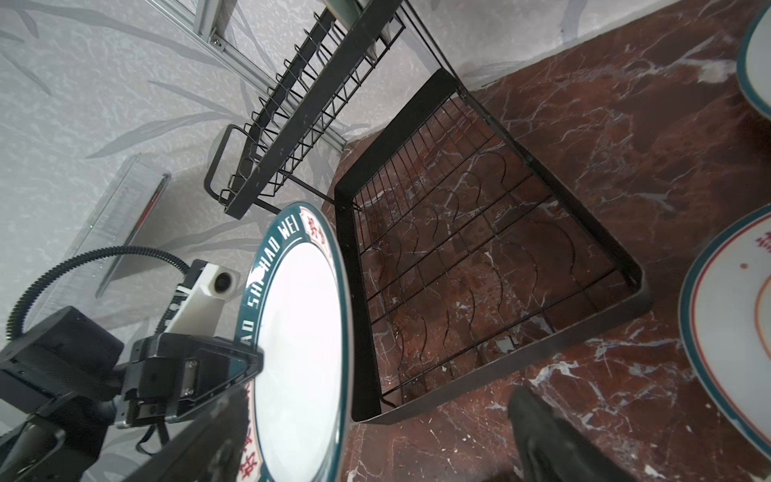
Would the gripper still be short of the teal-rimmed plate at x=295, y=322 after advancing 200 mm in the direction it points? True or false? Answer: False.
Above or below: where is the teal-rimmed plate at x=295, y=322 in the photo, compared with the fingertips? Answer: Above.
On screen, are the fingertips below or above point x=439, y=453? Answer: Above.
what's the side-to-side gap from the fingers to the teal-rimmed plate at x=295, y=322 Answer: Left by 0.061 m.
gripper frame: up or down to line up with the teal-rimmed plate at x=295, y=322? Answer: Down.
